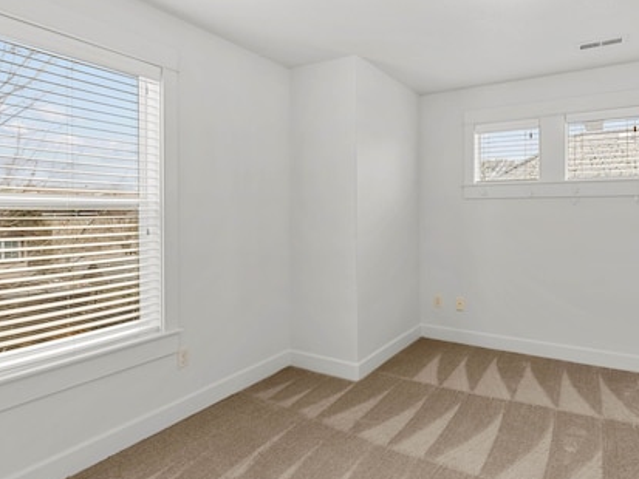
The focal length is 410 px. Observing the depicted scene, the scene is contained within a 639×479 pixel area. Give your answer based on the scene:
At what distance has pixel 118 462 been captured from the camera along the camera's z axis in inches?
89.3

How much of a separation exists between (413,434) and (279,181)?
2.01 meters

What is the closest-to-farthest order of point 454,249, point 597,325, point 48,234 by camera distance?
point 48,234 < point 597,325 < point 454,249

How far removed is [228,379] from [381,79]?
2.58 metres

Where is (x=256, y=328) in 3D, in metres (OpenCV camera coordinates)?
(-0.45, 0.65, 3.18)

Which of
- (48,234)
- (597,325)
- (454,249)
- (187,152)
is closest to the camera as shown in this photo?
(48,234)

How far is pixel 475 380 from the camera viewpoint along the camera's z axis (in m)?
3.06

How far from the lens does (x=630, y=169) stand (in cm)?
304

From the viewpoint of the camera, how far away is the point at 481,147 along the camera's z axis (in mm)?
3725

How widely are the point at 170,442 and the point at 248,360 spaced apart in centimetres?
79

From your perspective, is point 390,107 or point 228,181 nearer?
point 228,181

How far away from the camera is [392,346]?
3616 millimetres

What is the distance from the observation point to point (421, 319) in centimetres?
411

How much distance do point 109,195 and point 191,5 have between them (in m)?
1.16

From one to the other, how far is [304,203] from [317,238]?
1.03 ft

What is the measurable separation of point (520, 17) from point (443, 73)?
105 centimetres

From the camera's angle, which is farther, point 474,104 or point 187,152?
point 474,104

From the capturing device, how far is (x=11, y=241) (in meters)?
1.97

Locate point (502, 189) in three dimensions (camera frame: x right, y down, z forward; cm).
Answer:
(166, -46, 357)

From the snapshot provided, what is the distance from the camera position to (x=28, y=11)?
1.91 metres

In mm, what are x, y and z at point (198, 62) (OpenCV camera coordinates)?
(-755, -1136, 2655)

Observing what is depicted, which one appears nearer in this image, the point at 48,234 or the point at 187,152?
the point at 48,234

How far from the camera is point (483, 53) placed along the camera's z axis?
2.88 m
